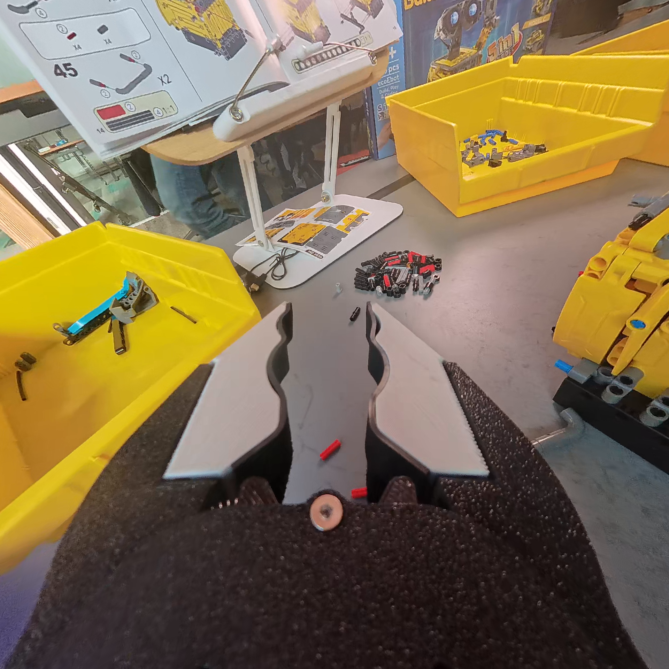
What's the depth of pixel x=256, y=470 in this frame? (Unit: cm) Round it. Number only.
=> 7
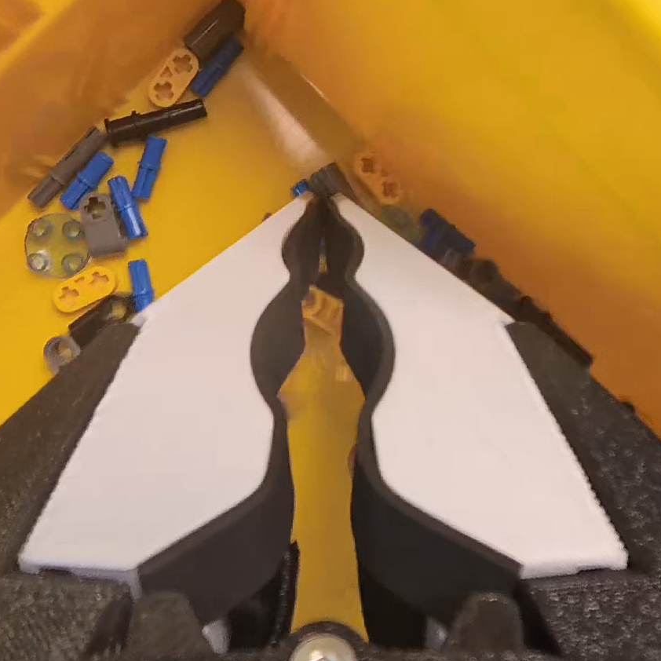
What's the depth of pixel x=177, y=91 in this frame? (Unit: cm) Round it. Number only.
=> 15
